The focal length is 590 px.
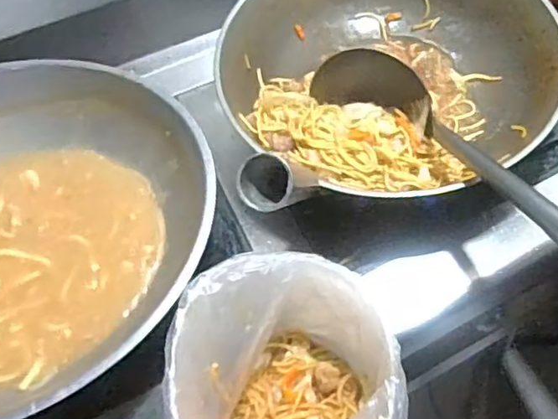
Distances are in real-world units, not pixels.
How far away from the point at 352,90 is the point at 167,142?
184 millimetres

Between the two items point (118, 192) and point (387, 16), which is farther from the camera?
point (387, 16)

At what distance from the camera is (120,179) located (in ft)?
1.979

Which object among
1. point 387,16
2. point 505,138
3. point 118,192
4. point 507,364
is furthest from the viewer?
point 507,364

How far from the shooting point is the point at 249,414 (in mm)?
455

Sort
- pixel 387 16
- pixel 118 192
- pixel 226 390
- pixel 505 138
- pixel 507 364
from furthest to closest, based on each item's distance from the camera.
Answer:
pixel 507 364
pixel 387 16
pixel 118 192
pixel 505 138
pixel 226 390

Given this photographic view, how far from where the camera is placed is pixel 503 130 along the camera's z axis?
544 mm

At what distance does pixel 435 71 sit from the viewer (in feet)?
2.054

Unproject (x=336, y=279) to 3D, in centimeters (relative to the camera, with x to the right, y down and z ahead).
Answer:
(4.2, 4.9, 41.3)

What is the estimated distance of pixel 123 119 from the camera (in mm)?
609

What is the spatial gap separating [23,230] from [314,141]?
278 millimetres

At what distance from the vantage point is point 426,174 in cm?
50.4

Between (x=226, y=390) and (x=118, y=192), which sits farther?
(x=118, y=192)

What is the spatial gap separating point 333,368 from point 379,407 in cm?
11.7

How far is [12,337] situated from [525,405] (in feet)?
3.444

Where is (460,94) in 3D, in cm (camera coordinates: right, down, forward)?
(19.7, -12.5, 60.5)

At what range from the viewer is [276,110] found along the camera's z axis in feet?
1.849

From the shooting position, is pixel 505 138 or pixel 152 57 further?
pixel 152 57

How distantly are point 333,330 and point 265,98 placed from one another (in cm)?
23.3

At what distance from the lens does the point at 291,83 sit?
630 millimetres

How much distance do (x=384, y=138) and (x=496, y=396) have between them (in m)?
0.915

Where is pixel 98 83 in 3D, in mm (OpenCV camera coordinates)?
(-168, -123, 606)

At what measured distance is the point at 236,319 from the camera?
0.423m
